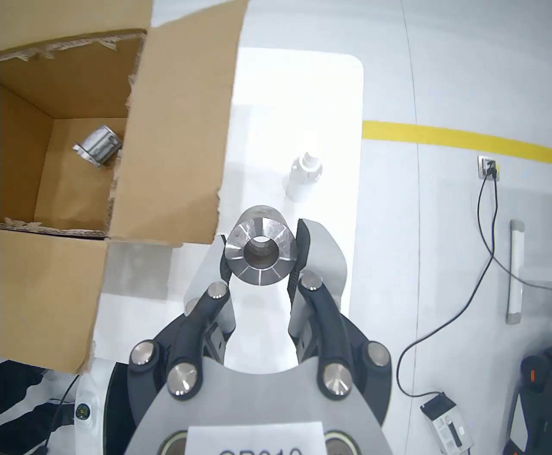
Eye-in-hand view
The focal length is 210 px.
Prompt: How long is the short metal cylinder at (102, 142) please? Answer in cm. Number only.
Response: 6.2

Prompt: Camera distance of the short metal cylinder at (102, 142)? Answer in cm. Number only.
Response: 32.4

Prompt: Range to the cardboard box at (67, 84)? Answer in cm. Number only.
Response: 29.1

